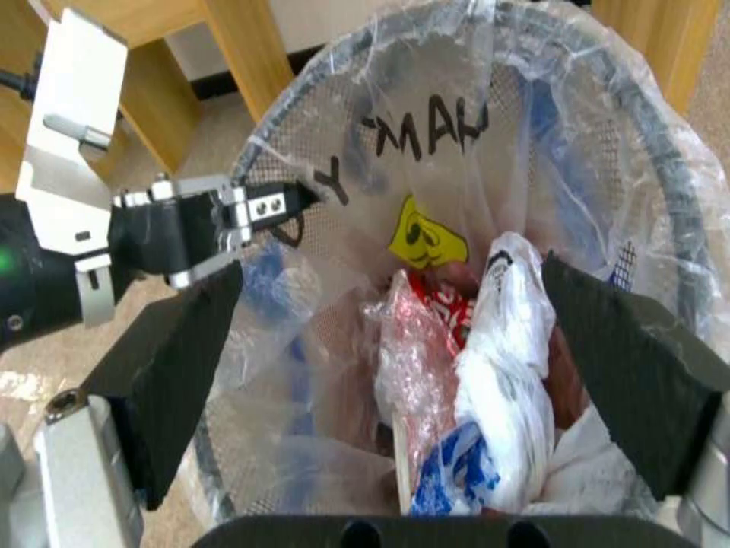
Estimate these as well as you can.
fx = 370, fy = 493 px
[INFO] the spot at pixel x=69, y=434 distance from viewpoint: 65 mm
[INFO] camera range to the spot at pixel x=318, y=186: 248 mm
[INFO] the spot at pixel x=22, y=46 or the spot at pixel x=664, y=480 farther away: the spot at pixel x=22, y=46
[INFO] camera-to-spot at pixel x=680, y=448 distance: 74 mm
